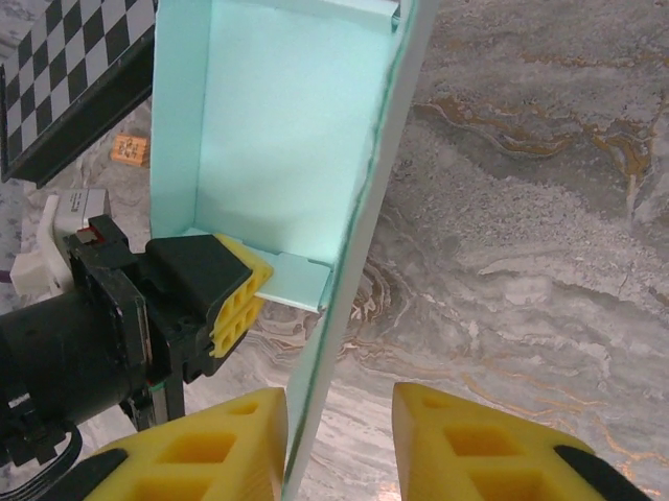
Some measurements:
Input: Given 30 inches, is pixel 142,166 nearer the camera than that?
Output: yes
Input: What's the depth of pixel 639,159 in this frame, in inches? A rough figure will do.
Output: 8
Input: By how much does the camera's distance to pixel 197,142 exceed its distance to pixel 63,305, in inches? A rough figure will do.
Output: 3
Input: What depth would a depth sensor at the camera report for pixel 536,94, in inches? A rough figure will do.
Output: 9
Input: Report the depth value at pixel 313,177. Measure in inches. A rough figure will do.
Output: 9
